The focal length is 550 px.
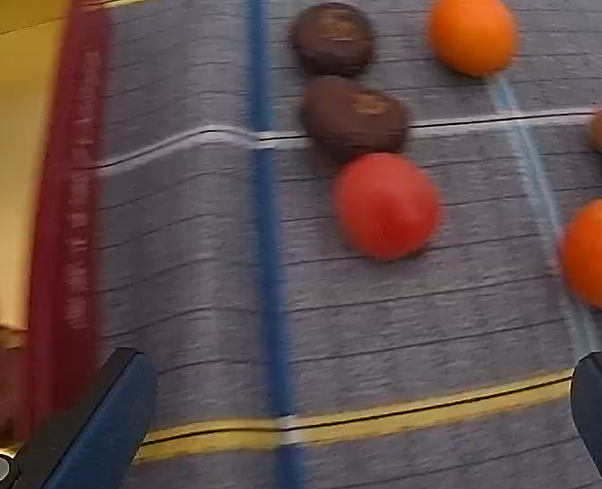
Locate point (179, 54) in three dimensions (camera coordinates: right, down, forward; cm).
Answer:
(-5.6, -8.4, 23.3)

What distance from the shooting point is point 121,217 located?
0.201m

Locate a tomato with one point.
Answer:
(387, 208)

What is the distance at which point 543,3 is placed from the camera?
0.250 m

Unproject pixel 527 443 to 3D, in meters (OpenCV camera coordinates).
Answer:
(0.070, 0.065, 0.156)

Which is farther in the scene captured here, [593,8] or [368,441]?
[593,8]

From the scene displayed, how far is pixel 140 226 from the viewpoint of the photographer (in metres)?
0.196

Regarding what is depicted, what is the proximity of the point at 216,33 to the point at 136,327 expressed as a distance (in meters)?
0.137

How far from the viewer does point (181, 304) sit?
174 millimetres

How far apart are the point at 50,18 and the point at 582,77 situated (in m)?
0.269

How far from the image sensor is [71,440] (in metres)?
0.082

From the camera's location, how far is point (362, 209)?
0.167 m

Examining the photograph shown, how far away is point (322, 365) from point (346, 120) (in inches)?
3.15

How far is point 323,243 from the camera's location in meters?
0.192

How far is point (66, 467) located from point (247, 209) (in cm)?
13.0

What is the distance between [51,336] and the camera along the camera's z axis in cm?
13.8

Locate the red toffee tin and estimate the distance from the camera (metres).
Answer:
(73, 167), 0.176 metres

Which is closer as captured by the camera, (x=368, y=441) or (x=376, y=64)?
(x=368, y=441)

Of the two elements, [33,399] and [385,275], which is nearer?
[33,399]
